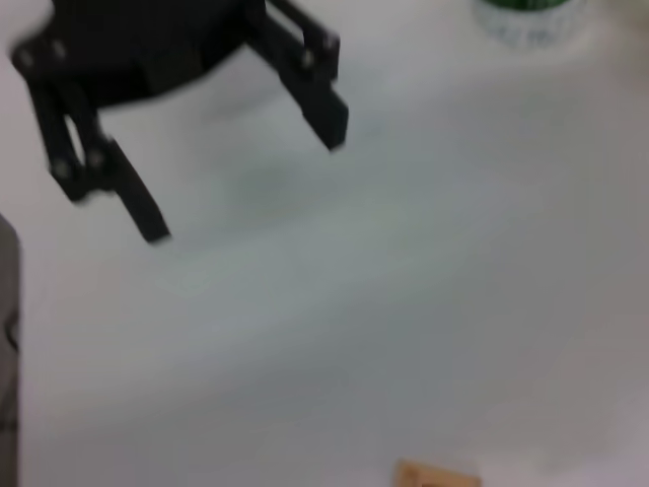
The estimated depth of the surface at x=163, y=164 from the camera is 0.35 meters.
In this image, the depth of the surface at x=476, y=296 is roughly 0.27 meters.
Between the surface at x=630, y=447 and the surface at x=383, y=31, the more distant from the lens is the surface at x=383, y=31.
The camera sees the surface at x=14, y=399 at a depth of 0.30 meters.
